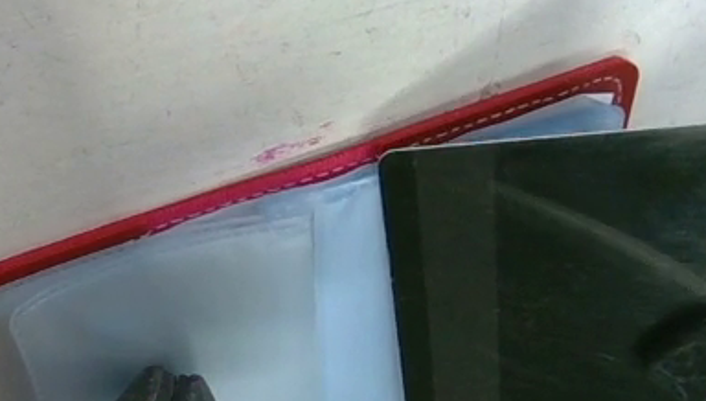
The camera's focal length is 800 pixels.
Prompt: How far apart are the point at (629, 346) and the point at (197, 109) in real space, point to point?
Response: 90 mm.

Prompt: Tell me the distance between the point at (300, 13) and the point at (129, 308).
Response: 56 mm.

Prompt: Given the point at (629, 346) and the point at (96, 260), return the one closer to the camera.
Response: The point at (96, 260).

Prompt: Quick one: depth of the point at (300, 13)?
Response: 127 mm.

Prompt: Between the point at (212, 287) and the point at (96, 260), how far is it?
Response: 22 mm.

